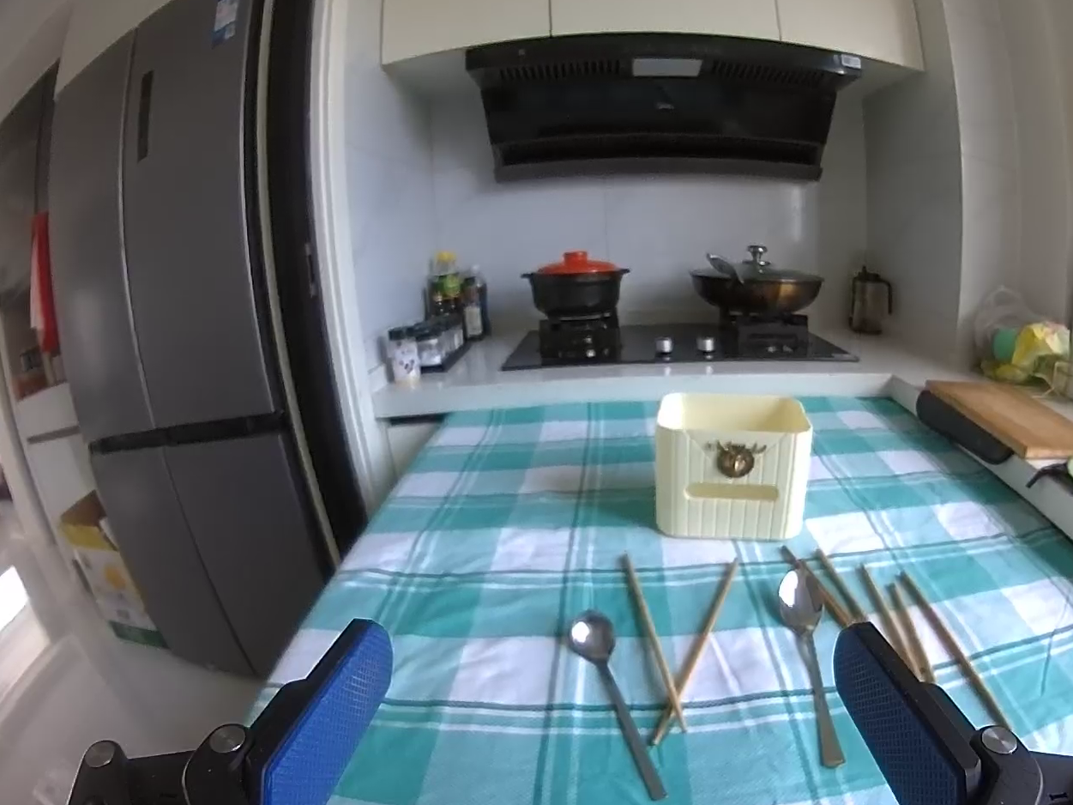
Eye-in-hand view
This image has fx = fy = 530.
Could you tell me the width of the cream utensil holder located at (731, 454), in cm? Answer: Probably around 15.9 cm.
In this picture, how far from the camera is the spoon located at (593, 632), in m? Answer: Around 0.415 m.
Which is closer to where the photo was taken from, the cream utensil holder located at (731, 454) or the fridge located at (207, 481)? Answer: Should be the cream utensil holder.
